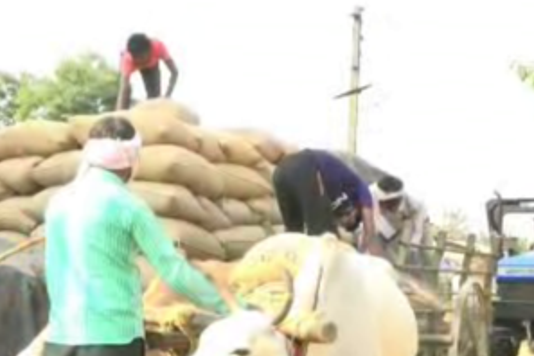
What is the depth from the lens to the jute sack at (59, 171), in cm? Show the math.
Edges: (31, 174), (80, 161)
True size across the view ≈ 35.7 cm
Size in the image = √((80 − 31)² + (174 − 161)²) = 51 px
Focal length ≈ 980 px
Distance = focal length × true size / size in the image = 980 × 35.7 / 51 = 686.0 cm
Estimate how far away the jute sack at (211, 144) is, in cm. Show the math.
Edges: (198, 126), (215, 162)
True size across the view ≈ 28.4 cm
Size in the image = √((215 − 198)² + (162 − 126)²) = 40 px
Distance = focal length × true size / size in the image = 980 × 28.4 / 40 = 695.8 cm
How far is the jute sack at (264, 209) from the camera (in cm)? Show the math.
Edges: (247, 203), (278, 203)
True size across the view ≈ 23.4 cm
Size in the image = 278 − 247 = 31 px
Distance = focal length × true size / size in the image = 980 × 23.4 / 31 = 739.7 cm
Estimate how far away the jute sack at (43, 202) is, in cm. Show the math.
Edges: (63, 185), (39, 221)
True size across the view ≈ 30.3 cm
Size in the image = √((63 − 39)² + (221 − 185)²) = 43 px
Distance = focal length × true size / size in the image = 980 × 30.3 / 43 = 690.6 cm
